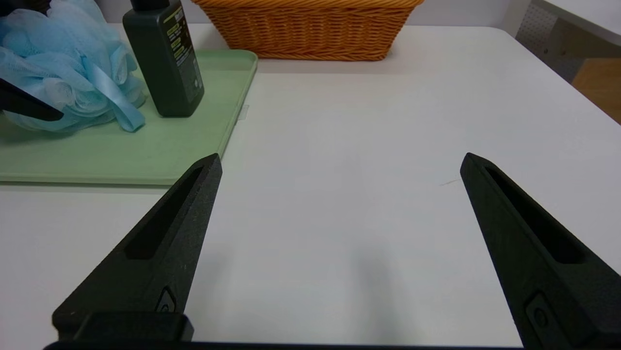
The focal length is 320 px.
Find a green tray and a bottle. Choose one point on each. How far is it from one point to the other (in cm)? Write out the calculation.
Green tray: at (104, 154), depth ≈ 29.2 cm
Bottle: at (154, 21), depth ≈ 26.8 cm
Gap across the image ≈ 12.7 cm
Depth gap = 29.2 - 26.8 = 2.4 cm
Distance = √(gap across the image² + depth gap²) = √(12.7² + 2.4²) = 12.9 cm
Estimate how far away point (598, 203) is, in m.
0.248
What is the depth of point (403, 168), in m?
0.281
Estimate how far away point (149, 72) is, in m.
0.299
